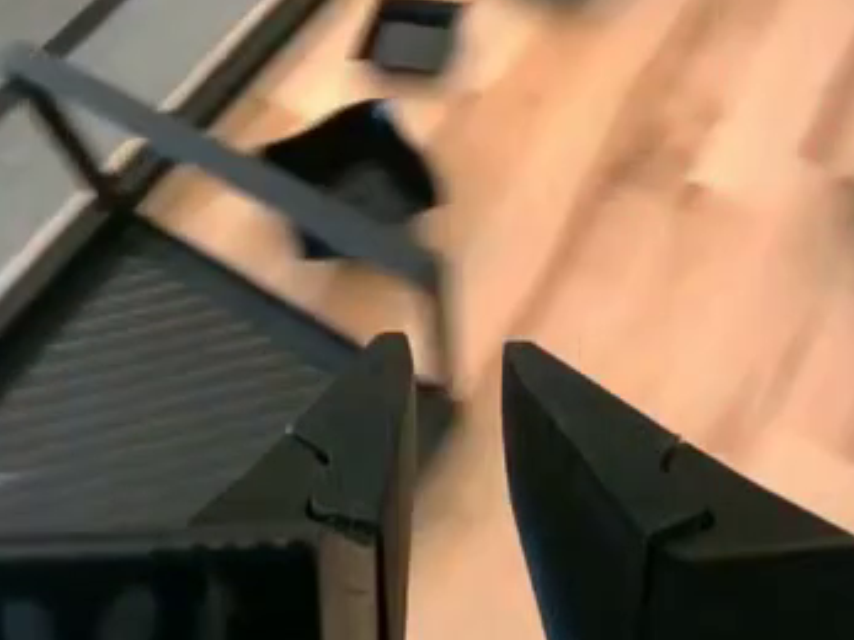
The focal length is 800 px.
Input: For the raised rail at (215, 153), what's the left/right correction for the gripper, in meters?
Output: left 0.077
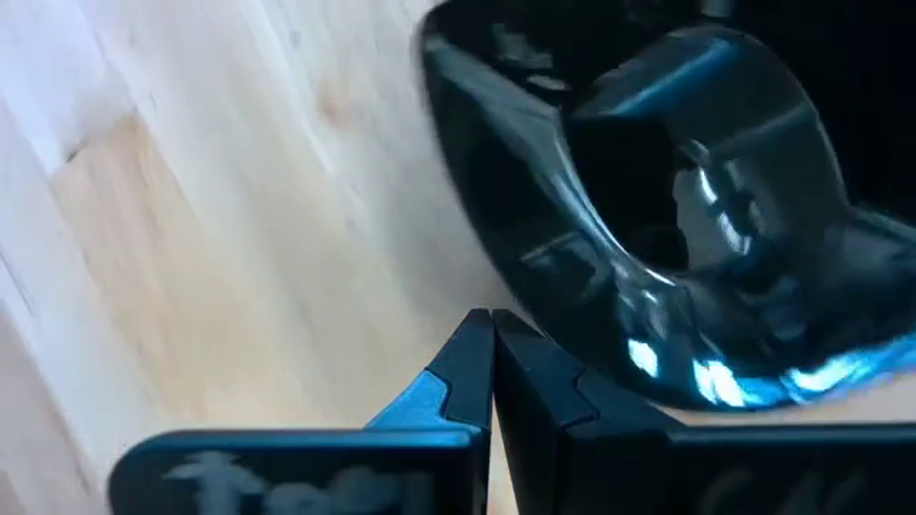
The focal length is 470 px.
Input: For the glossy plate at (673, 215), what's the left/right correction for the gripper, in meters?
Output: right 0.035
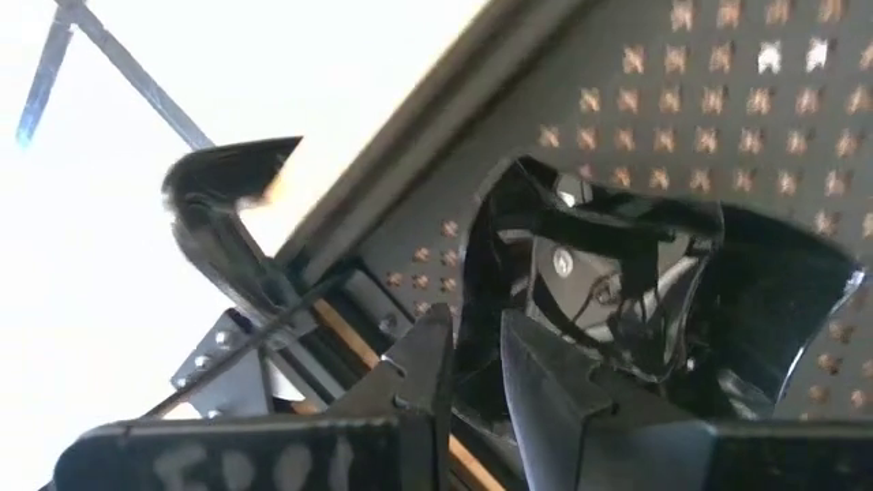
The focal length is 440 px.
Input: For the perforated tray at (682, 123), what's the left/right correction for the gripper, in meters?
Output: right 0.061
